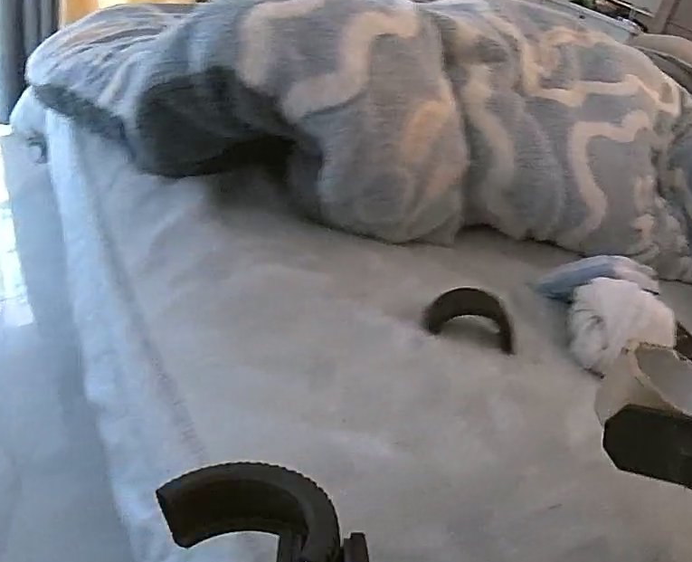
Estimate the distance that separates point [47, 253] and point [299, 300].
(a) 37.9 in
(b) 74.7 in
a
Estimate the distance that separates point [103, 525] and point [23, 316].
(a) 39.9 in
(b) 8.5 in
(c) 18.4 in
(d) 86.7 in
c
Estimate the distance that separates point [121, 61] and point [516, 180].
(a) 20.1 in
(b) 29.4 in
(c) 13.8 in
c
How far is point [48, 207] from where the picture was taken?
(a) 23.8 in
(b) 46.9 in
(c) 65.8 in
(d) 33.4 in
b
